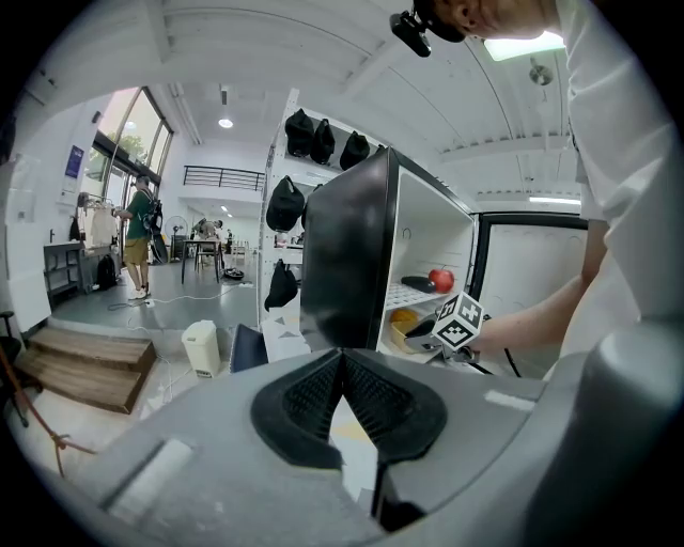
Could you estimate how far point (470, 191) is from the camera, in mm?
2936 mm
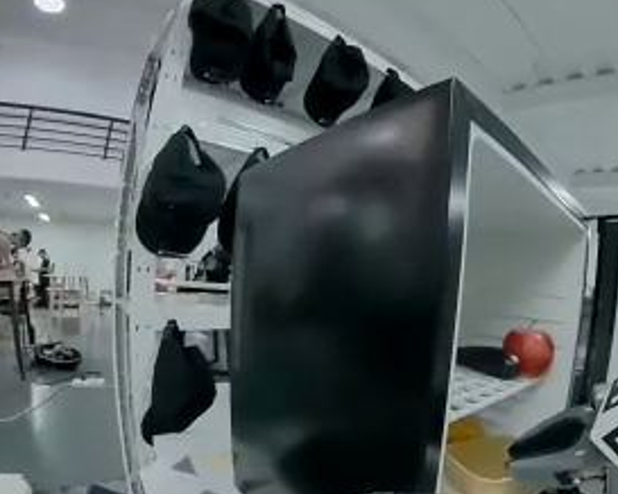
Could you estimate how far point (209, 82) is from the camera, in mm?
801 mm
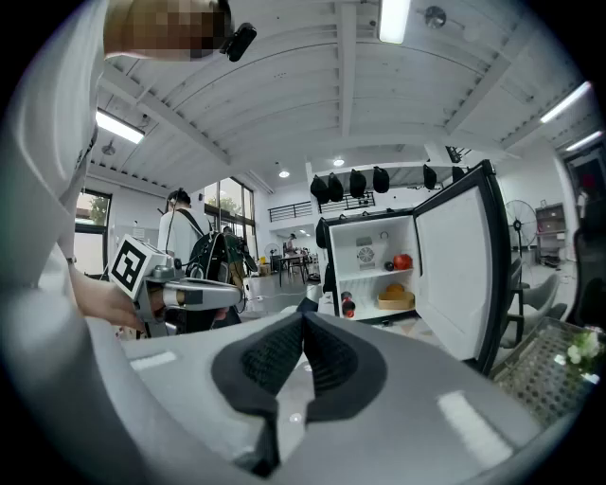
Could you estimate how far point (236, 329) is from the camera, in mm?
70 mm
